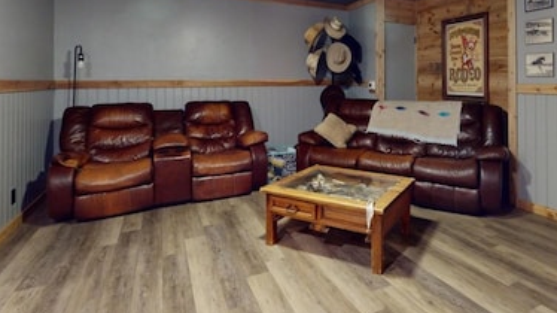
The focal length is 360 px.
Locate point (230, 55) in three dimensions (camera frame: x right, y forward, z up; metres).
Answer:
(-0.63, 5.18, 1.43)

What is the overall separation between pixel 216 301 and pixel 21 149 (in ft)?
8.50

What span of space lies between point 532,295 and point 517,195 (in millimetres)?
1742

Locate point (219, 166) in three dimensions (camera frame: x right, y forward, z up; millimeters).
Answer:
(-572, 4056, -78)

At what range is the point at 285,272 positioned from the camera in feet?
8.27

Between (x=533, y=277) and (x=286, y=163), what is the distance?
3.01 meters

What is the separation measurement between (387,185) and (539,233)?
1341 millimetres

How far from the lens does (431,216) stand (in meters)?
3.29

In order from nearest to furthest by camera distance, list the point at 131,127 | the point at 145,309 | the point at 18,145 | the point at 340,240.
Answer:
the point at 145,309
the point at 340,240
the point at 18,145
the point at 131,127

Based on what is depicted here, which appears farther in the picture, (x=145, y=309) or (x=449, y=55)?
(x=449, y=55)

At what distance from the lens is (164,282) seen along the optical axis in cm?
252

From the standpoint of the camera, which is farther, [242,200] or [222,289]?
[242,200]

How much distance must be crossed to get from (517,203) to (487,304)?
1934 mm

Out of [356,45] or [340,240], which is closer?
[340,240]

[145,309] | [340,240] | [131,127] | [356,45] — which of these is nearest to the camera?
[145,309]

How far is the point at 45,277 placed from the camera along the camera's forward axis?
2698 mm

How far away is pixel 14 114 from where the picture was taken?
3529 millimetres

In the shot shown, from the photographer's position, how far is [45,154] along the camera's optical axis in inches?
178

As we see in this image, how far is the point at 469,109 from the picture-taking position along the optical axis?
3.74 meters

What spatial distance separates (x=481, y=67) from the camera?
404cm

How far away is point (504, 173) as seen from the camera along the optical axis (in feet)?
10.6

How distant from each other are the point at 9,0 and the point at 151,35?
1660 mm

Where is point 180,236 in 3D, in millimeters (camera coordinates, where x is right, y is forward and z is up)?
(-742, 3240, -621)
